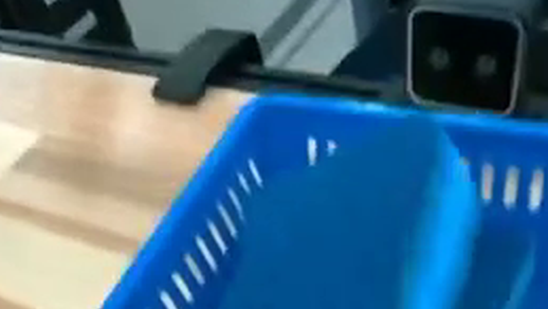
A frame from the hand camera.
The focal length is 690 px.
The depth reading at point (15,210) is 303 mm.
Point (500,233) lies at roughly 201 mm from the camera.
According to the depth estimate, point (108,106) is 350 mm from the camera.
